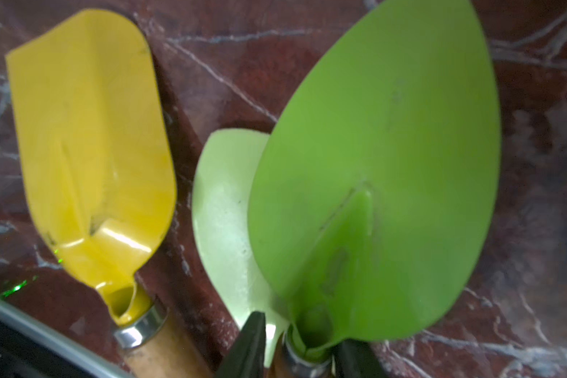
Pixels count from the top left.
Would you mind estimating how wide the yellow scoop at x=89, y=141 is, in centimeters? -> About 5.6 centimeters.
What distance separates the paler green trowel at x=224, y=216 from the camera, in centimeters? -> About 9.9 centimeters.
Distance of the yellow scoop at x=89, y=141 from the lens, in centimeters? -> About 8.2 centimeters.
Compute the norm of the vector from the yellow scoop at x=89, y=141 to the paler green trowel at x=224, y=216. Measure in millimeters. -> About 51 millimeters.
